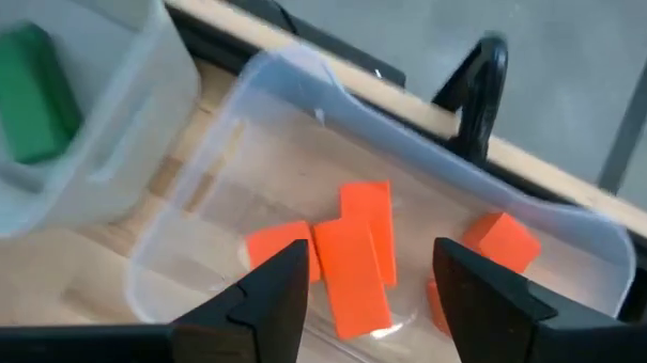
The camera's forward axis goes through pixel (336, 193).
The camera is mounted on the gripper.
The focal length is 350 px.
pos of the orange bar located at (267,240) relative to cam, x right, y down, z forward, in inches
[-1.4, 0.9, 6.5]
